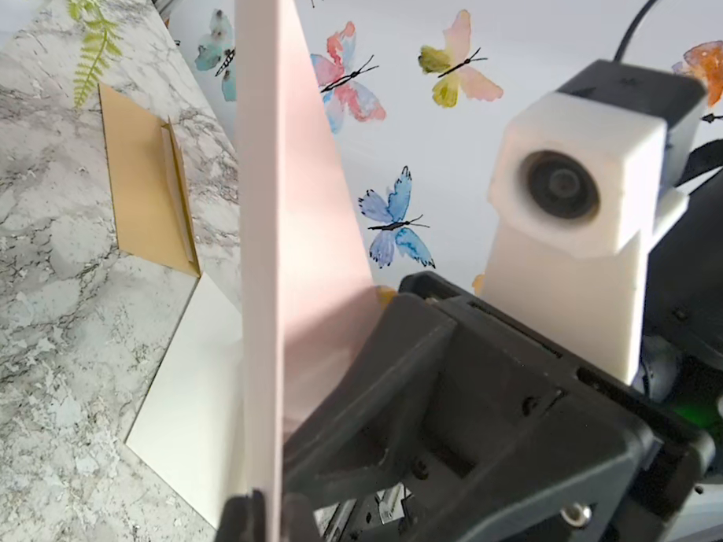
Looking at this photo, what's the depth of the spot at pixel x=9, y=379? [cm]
Close to 31.6 centimeters.
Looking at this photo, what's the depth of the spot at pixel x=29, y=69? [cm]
Close to 45.6 centimeters.
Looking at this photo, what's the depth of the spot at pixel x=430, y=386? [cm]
Close to 17.6 centimeters.
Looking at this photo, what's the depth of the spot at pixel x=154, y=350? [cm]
Close to 45.4 centimeters.
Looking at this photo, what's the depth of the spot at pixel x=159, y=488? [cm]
Close to 39.3 centimeters.
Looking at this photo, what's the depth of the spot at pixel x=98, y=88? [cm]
Close to 54.9 centimeters.
